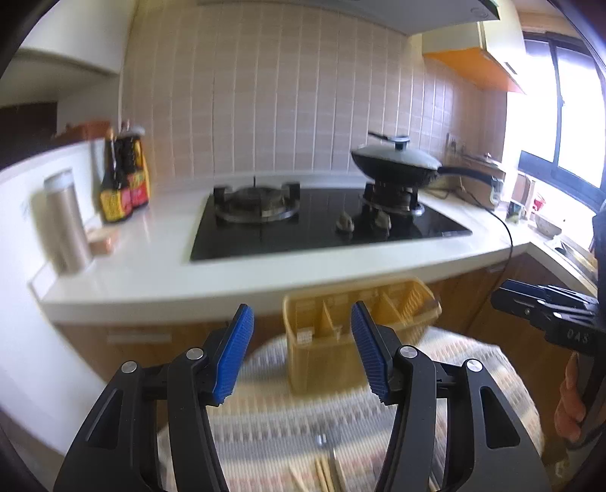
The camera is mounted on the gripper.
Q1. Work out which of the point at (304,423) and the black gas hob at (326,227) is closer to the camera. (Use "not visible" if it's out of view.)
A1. The point at (304,423)

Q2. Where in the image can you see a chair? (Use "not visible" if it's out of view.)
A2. not visible

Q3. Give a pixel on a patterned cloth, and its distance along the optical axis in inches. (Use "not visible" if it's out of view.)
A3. (273,424), 9.7 inches

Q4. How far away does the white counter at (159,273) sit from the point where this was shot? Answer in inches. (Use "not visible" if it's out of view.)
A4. 13.2 inches

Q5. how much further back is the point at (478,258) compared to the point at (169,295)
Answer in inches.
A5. 6.8 inches

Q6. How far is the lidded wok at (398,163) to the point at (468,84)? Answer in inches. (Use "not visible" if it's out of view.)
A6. 39.9 inches

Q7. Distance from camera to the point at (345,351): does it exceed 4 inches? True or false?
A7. True

